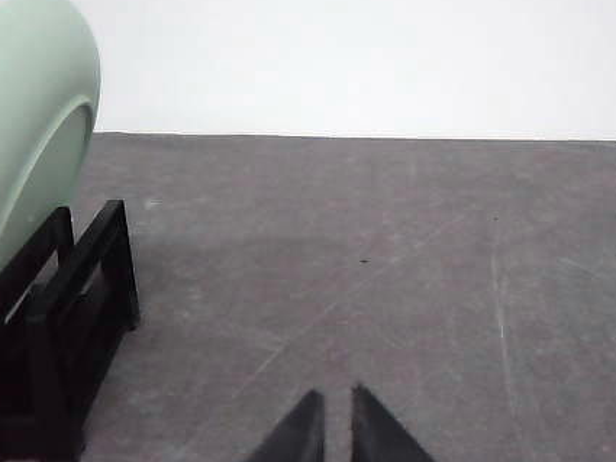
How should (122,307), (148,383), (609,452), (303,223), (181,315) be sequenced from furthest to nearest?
(303,223) → (181,315) → (122,307) → (148,383) → (609,452)

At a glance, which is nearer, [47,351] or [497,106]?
[47,351]

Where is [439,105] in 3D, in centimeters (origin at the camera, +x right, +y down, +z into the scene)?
(14.2, -13.6, 70.7)

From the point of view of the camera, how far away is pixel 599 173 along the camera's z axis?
637 millimetres

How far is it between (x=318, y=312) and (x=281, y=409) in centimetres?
9.1

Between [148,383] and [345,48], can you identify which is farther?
[345,48]

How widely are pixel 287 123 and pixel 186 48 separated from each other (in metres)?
0.13

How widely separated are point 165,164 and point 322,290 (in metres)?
0.28

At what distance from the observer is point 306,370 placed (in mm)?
356

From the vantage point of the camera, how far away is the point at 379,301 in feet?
1.37

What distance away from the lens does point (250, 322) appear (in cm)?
39.7

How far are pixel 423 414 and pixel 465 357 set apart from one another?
5.7 cm

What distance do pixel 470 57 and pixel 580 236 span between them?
10.25 inches

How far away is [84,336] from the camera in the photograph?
1.031ft

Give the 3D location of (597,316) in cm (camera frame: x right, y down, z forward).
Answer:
(18.3, 5.4, 40.5)

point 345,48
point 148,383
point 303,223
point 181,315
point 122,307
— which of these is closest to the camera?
point 148,383

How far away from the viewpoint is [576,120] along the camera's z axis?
2.331ft

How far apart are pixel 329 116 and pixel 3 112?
50.7 cm

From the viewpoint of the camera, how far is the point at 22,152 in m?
0.25

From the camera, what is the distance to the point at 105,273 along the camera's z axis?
0.36m

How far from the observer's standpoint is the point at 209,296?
425 millimetres

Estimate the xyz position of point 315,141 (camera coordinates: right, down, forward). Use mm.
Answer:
(8, -97, 715)

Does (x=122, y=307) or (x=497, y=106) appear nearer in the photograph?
(x=122, y=307)
